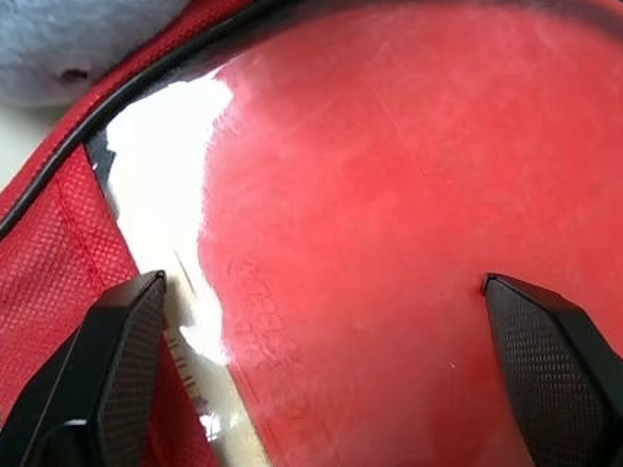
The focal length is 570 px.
- From where this photo was taken, how far away is the ping-pong paddle @ 465,199? I need it in cm. Digits only.
= 14.9
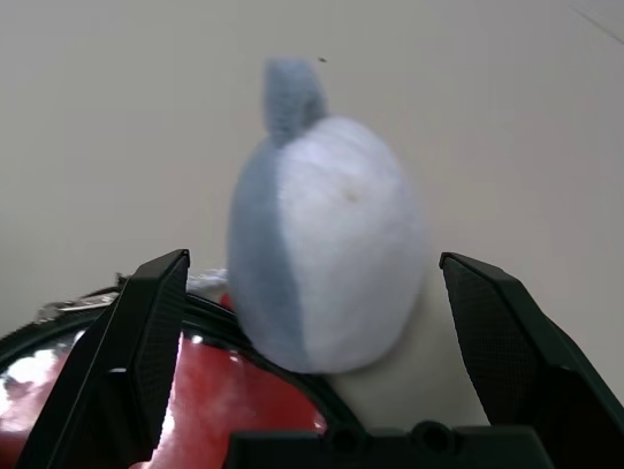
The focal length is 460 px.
- From where this photo was taken, how far away is the point at 235,156? I need it in cm. Digits only.
= 20.6
